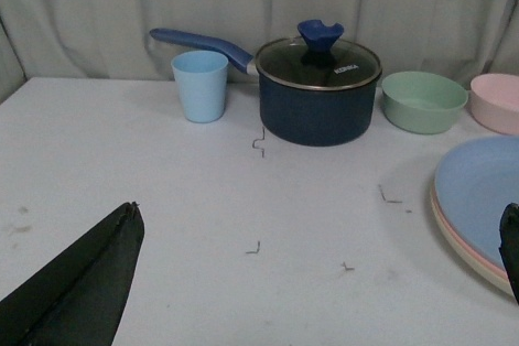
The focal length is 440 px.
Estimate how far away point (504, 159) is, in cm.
52.5
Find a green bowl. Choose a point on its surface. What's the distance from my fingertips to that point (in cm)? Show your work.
Where the fingertips would meet: at (310, 207), depth ≈ 10.2 cm
Green bowl: at (424, 112), depth ≈ 58.0 cm
Ahead = object depth - fingertip depth = 58.0 - 10.2 = 47.8 cm
Right of the fingertips ≈ 19.3 cm
Down from the fingertips ≈ -2.3 cm
Distance = sqrt(ahead^2 + right^2 + down^2) = sqrt(47.8^2 + 19.3^2 + (-2.3)^2) = 51.6 cm
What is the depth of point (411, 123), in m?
0.601
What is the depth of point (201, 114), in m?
0.610
